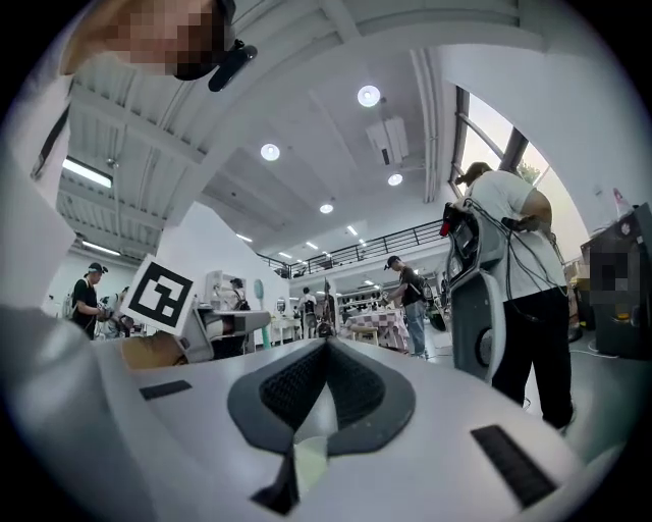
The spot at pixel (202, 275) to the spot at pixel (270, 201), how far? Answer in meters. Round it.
Approximately 4.40 meters.
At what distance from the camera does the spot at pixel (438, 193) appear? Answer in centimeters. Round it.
Around 487 centimeters.
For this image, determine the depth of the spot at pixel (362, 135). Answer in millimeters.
It's about 3912 millimeters away.
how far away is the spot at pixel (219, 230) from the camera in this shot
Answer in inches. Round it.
137 inches, roughly.
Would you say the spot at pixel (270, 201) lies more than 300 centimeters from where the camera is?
Yes
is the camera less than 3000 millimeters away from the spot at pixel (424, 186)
No
